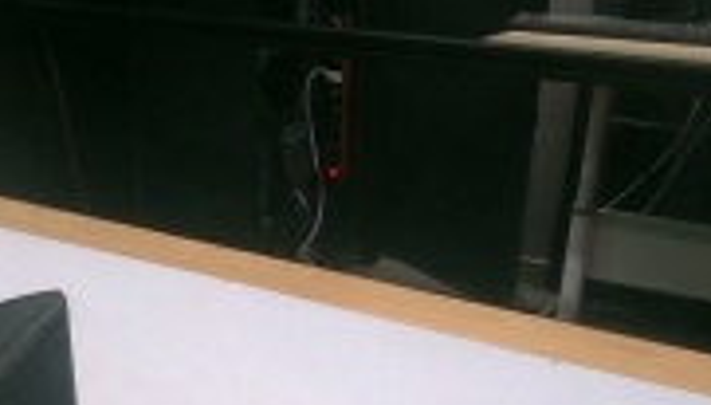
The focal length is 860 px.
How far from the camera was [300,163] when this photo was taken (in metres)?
2.21

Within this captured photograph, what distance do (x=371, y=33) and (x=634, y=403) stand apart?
2.974ft

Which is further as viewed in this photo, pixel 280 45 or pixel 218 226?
pixel 218 226

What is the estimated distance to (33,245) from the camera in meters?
0.55

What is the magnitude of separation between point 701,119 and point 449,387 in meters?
1.84

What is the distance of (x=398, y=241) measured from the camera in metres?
2.33

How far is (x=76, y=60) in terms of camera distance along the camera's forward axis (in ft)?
5.34

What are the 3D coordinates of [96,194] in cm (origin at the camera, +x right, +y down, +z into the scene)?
(-52.3, -1.4, 171.0)

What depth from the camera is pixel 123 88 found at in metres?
1.66

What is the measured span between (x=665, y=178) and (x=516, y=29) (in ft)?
2.67

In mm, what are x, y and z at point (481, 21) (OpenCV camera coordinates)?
(296, -425, 2088)

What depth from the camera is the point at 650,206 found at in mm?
2165

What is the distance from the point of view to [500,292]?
7.064 ft

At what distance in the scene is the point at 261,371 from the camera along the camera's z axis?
0.40 m

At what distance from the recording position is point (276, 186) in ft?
7.06

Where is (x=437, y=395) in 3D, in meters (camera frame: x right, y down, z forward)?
(0.037, 0.088, 0.385)

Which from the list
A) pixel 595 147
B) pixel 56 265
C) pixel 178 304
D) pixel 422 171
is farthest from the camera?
pixel 422 171

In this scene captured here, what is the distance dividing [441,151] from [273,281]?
1.67 m

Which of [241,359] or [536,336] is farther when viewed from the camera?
[536,336]

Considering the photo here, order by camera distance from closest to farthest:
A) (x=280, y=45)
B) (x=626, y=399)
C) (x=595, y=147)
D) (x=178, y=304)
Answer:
(x=626, y=399) → (x=178, y=304) → (x=280, y=45) → (x=595, y=147)

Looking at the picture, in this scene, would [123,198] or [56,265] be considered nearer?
[56,265]

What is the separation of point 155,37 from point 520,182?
3.050 feet

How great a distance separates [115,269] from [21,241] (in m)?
0.09
